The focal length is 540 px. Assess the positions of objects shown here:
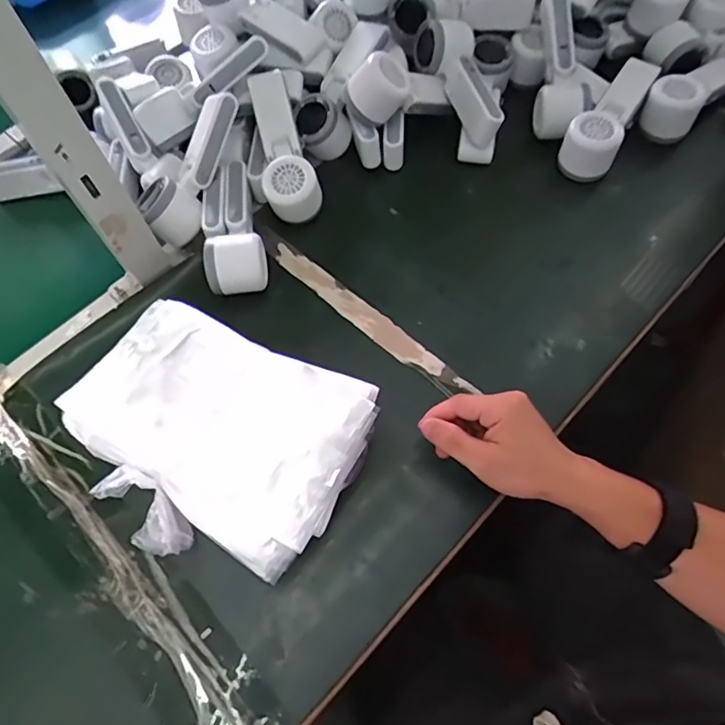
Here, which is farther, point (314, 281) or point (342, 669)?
point (314, 281)

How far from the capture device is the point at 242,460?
0.435 metres

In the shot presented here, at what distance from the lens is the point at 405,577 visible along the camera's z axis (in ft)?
1.426

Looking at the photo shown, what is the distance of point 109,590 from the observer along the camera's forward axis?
44.7 centimetres

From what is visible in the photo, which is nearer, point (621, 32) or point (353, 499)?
point (353, 499)

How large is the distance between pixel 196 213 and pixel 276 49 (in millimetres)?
220

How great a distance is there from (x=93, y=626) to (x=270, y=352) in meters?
0.264

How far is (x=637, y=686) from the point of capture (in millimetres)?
514

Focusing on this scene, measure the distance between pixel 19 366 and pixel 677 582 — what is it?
0.627m

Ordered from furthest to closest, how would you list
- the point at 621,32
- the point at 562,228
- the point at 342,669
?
the point at 621,32 → the point at 562,228 → the point at 342,669

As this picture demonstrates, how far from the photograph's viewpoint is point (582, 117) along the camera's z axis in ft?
1.925

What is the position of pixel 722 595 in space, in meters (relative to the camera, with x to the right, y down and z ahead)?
(0.262, 0.170, 0.398)

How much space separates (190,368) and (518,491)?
29.4 centimetres

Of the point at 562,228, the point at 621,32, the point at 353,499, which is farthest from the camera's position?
the point at 621,32

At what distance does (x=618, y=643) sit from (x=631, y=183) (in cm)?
52.5

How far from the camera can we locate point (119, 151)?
2.113ft

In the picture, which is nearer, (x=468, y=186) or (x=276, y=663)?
(x=276, y=663)

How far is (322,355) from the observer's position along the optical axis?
0.549m

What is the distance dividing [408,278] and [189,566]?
35.8 centimetres

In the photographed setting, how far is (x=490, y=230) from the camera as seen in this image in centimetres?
59.8

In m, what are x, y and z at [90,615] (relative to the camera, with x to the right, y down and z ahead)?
(-0.220, 0.206, 0.442)

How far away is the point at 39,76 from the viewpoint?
1.269ft

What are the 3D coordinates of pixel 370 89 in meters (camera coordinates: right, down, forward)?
(0.009, -0.303, 0.606)
